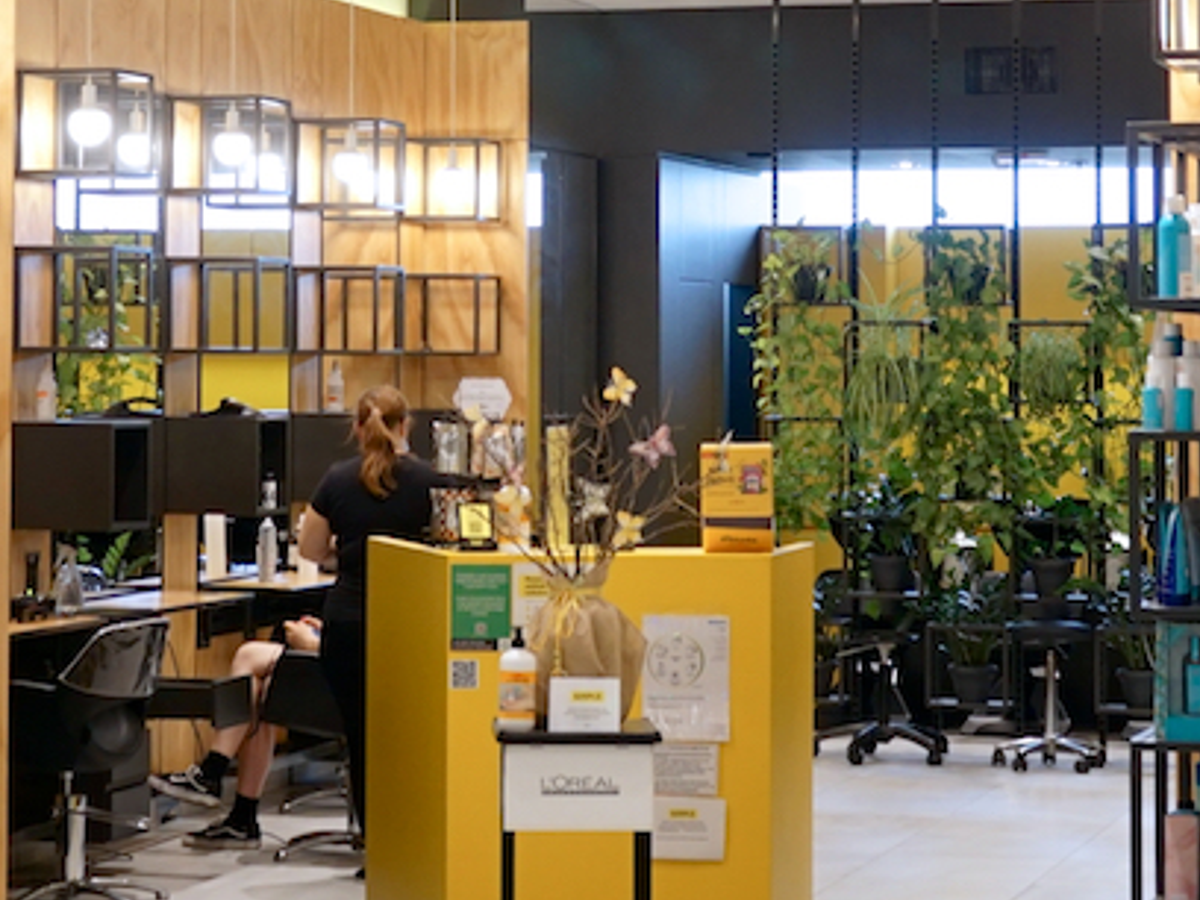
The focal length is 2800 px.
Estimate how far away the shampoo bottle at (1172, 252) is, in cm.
592.2
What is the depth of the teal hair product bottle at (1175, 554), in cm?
583.2
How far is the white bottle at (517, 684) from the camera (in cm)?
623.4
